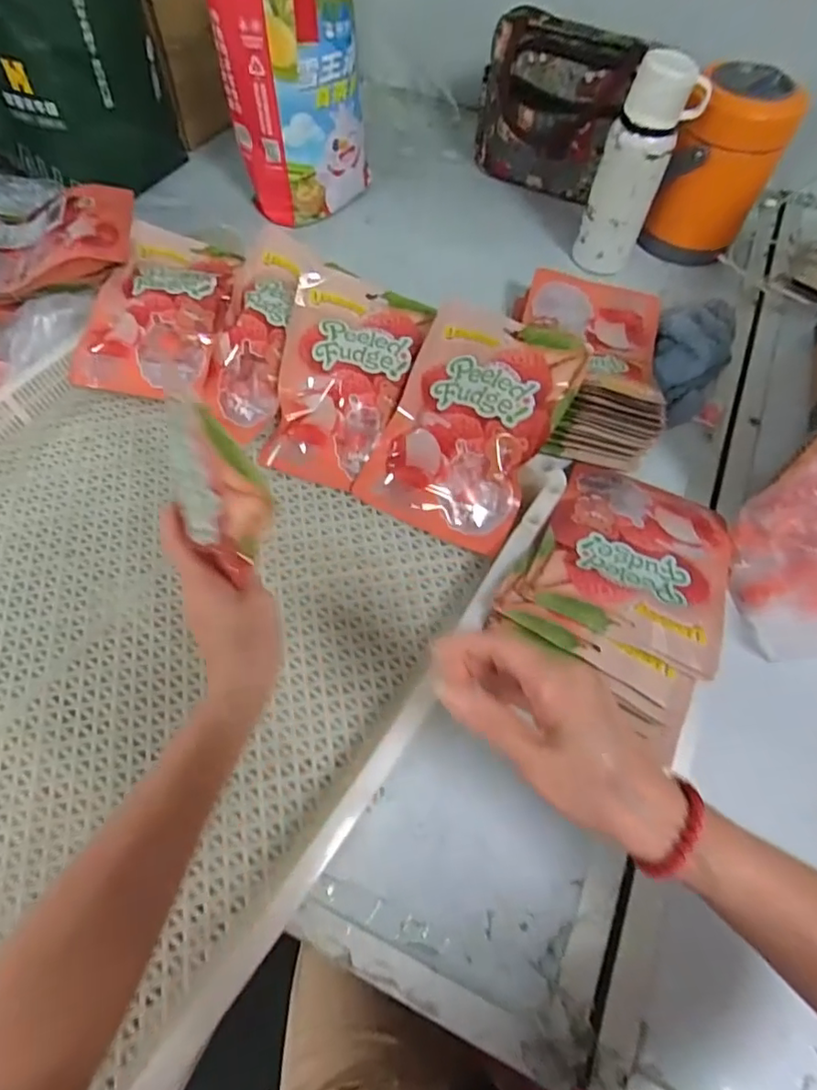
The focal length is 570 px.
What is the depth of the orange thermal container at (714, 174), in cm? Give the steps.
Endpoints: (766, 64), (682, 264)
Physical size ≈ 28.0 cm
Size in the image = sqrt((766 - 682)^2 + (264 - 64)^2) = 217 px
Distance from the camera = focal length * physical size / size in the image = 570 * 28.0 / 217 = 73.5 cm
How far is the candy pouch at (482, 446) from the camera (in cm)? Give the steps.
Endpoints: (534, 326), (432, 537)
Physical size ≈ 21.9 cm
Size in the image = sqrt((534 - 432)^2 + (537 - 326)^2) = 234 px
Distance from the camera = focal length * physical size / size in the image = 570 * 21.9 / 234 = 53.3 cm
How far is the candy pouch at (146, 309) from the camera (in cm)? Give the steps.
Endpoints: (183, 235), (129, 396)
Physical size ≈ 18.5 cm
Size in the image = sqrt((183 - 129)^2 + (396 - 235)^2) = 170 px
Distance from the camera = focal length * physical size / size in the image = 570 * 18.5 / 170 = 62.0 cm
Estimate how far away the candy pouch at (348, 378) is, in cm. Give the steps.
Endpoints: (372, 287), (291, 477)
Physical size ≈ 20.8 cm
Size in the image = sqrt((372 - 291)^2 + (477 - 287)^2) = 207 px
Distance from the camera = focal length * physical size / size in the image = 570 * 20.8 / 207 = 57.3 cm
